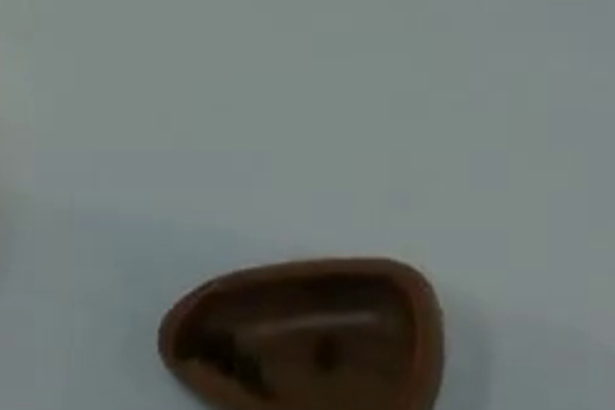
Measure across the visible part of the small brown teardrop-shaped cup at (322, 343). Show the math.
Real size: about 8.8 cm
Edge pixels: (195, 291), (437, 390)
Apparent size = sqrt((437 - 195)^2 + (390 - 291)^2) = 261 px
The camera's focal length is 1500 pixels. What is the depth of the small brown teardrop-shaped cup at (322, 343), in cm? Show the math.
Distance = focal length * real size / apparent size = 1500 * 8.8 / 261 = 50.6 cm
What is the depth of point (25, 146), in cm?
58.9
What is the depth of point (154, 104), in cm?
59.6
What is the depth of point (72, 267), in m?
0.549
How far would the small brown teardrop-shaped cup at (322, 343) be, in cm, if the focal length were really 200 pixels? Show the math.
Distance = focal length * real size / apparent size = 200 * 8.8 / 261 = 6.7 cm
